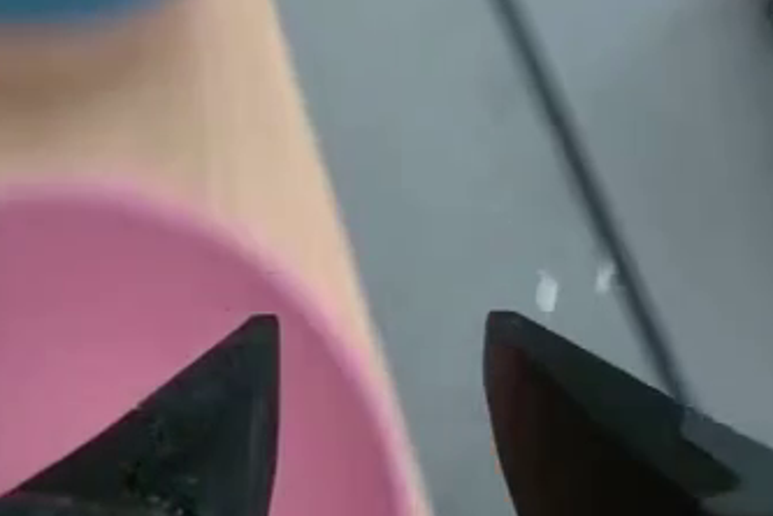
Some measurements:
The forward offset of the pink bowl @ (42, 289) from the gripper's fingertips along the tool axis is 0.078 m.
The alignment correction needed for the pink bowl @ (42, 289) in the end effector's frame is 0.079 m to the left and 0.030 m down.
